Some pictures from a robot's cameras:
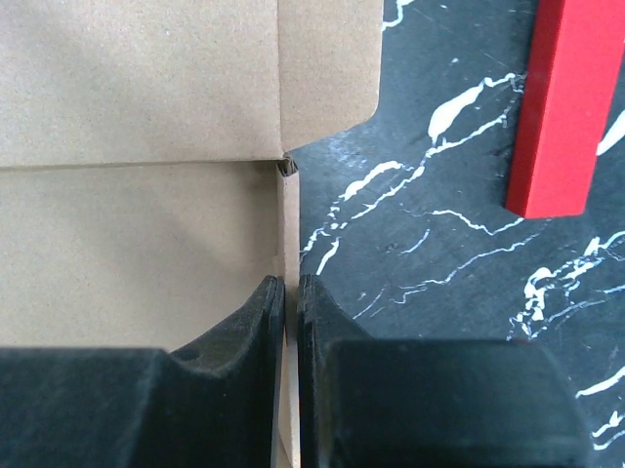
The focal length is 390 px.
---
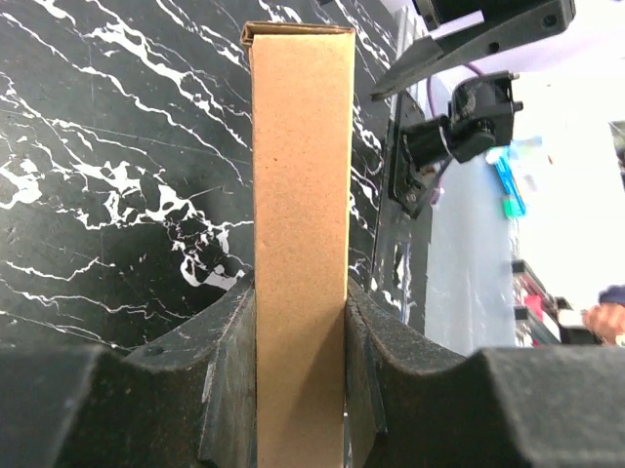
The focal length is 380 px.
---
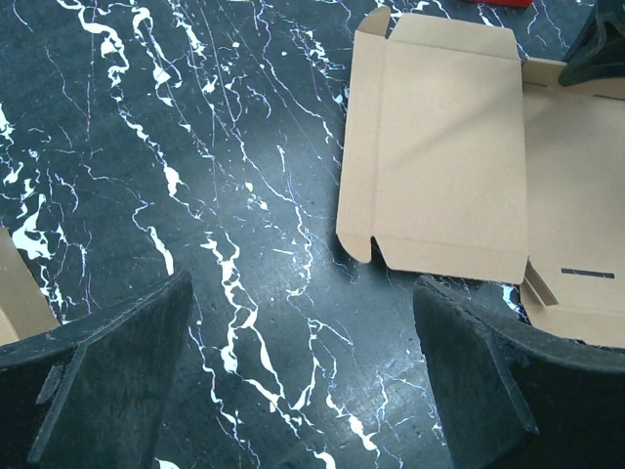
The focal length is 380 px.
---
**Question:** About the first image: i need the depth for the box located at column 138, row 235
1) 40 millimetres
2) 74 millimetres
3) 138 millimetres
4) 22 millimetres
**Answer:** 3

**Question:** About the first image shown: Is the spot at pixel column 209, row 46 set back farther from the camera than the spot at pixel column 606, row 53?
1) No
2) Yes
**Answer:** 1

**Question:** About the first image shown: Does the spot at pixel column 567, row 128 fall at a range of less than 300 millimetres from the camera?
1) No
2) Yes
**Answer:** 2

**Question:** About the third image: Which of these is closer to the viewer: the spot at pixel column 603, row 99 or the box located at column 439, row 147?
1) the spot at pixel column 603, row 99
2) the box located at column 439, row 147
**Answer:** 2

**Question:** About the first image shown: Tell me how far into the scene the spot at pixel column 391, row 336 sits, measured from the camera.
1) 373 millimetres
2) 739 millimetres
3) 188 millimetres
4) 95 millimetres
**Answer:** 3

